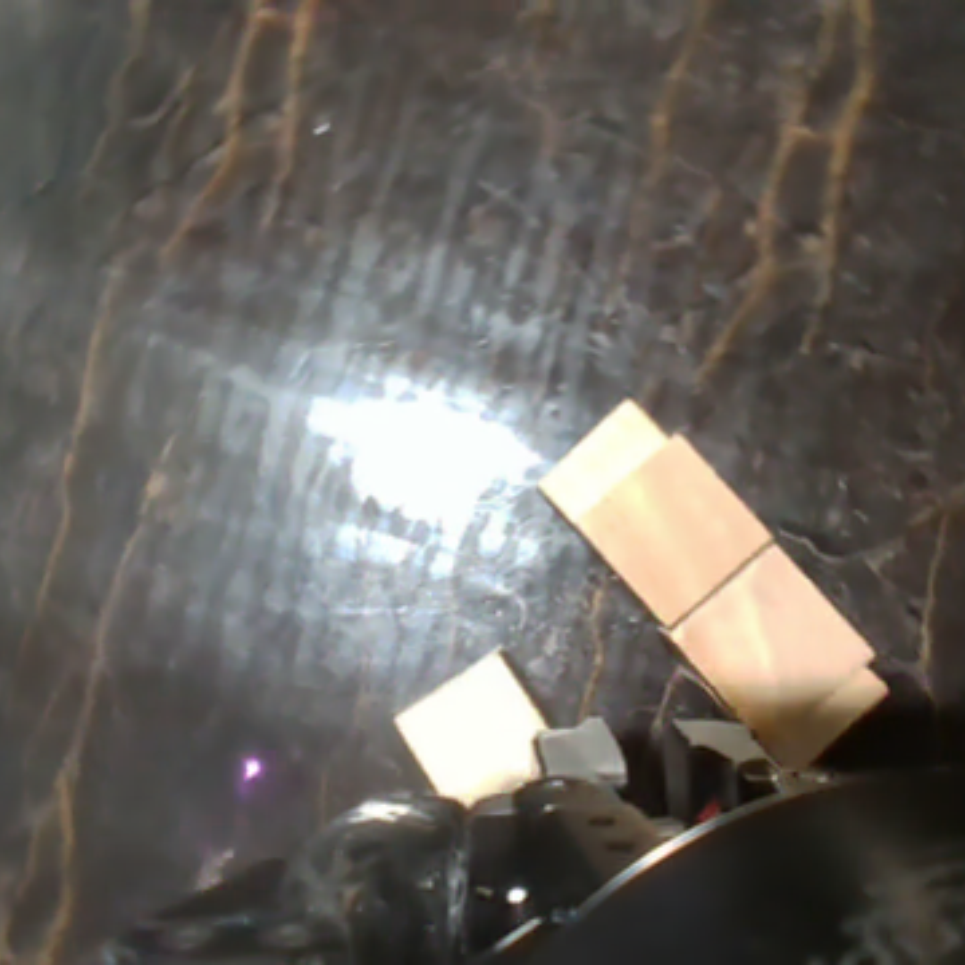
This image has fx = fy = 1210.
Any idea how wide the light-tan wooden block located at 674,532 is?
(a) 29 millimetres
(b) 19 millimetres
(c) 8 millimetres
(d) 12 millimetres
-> a
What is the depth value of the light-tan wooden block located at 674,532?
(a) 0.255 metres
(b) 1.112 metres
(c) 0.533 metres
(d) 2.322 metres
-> a
